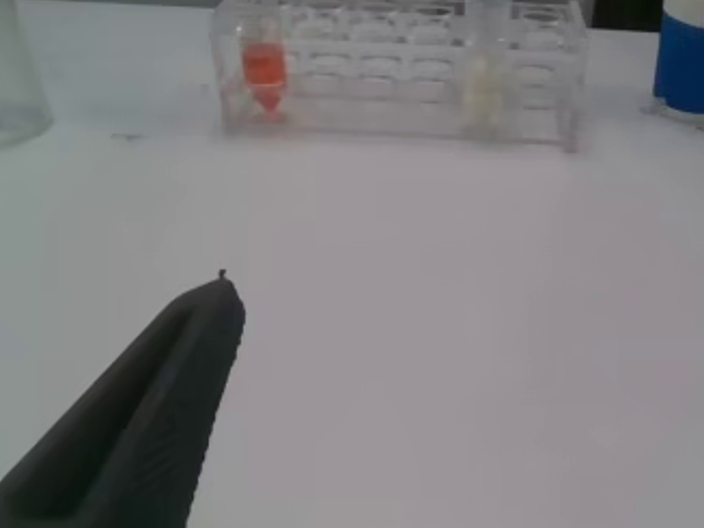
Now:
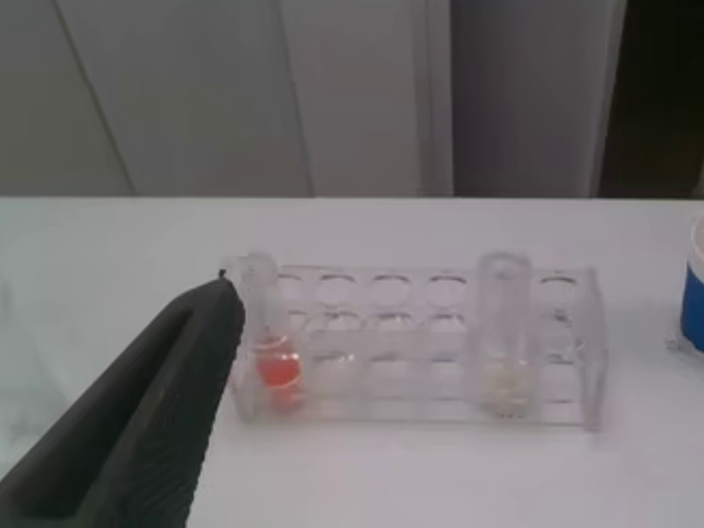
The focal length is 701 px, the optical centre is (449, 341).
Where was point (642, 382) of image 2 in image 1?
[618, 128]
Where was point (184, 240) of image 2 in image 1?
[177, 24]
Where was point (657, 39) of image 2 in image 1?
hidden
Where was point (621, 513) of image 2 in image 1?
[596, 202]
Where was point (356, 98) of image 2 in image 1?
hidden
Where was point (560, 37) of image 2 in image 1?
out of view
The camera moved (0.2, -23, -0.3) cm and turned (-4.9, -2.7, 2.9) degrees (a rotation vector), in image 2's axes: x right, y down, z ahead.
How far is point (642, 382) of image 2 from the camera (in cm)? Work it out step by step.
Same point in image 1: (618, 128)
Lens distortion: small
Corrected for the turn = (618, 128) rotated by (4.9, 2.7, -2.9) degrees = (646, 48)
Parallax in y = 48 − 382 = -334 px
Pixels from centre = 48 − 341 = -293 px
Depth = (focal length × move down − pixels from centre × move ahead) / parallax = (701 × (-23) − (-293) × (-0.3)) / (-334) = (-16123 − 87.9) / (-334) = -16210.9 / (-334) = 48.5 cm
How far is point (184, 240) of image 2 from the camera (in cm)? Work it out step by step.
Same point in image 1: (177, 24)
Lens distortion: small
Corrected for the turn = (177, 24) rotated by (4.9, 2.7, -2.9) degrees = (186, -31)
Parallax in y = -31 − 240 = -271 px
Pixels from centre = -31 − 341 = -372 px
Depth = (focal length × move down − pixels from centre × move ahead) / parallax = (701 × (-23) − (-372) × (-0.3)) / (-271) = (-16123 − 111.6) / (-271) = -16234.6 / (-271) = 59.9 cm
